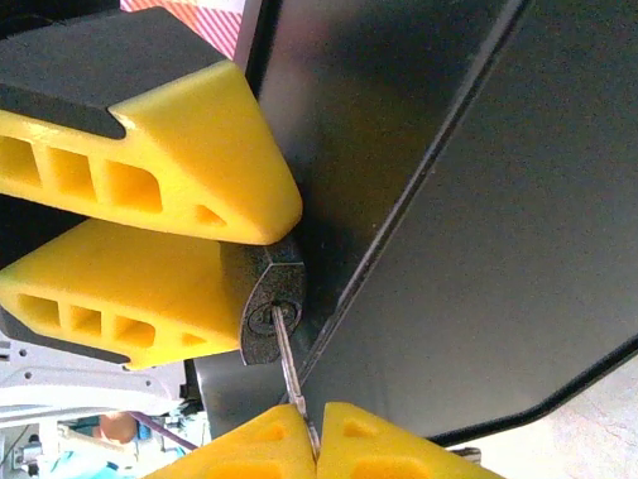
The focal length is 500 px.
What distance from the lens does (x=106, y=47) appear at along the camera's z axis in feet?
0.320

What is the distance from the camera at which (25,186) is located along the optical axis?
0.094 meters

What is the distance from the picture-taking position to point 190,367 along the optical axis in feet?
1.639

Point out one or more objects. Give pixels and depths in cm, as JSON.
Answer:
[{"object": "padlock", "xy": [270, 307], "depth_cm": 10.4}]

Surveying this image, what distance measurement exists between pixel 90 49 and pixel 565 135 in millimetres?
88

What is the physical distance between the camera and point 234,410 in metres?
0.186

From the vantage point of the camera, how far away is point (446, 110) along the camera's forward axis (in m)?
0.072

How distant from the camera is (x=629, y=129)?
0.087 meters

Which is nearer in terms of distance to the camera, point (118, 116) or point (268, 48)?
point (118, 116)

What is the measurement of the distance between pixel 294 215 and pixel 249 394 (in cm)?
8.8

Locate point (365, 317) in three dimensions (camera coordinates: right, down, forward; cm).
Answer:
(1.0, 1.7, 10.5)

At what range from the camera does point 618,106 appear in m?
0.081

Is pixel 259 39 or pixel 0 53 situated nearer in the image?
pixel 0 53

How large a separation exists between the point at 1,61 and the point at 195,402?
1.512ft

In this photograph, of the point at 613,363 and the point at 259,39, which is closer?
the point at 259,39

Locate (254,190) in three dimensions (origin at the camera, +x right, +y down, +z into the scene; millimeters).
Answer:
(-13, -10, 98)

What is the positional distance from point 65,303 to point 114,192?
41 mm

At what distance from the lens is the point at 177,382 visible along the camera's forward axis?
47.5 cm
